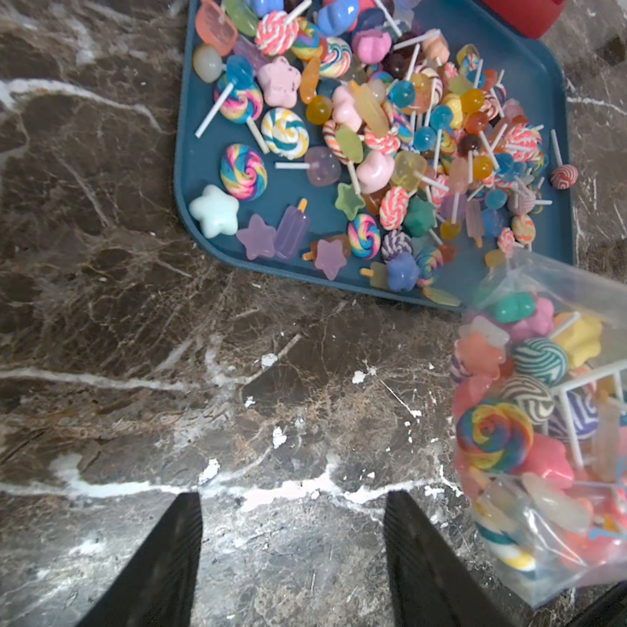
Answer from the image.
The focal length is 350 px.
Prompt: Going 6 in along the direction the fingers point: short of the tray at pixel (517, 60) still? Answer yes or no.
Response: Yes.

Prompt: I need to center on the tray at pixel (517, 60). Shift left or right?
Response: Right.

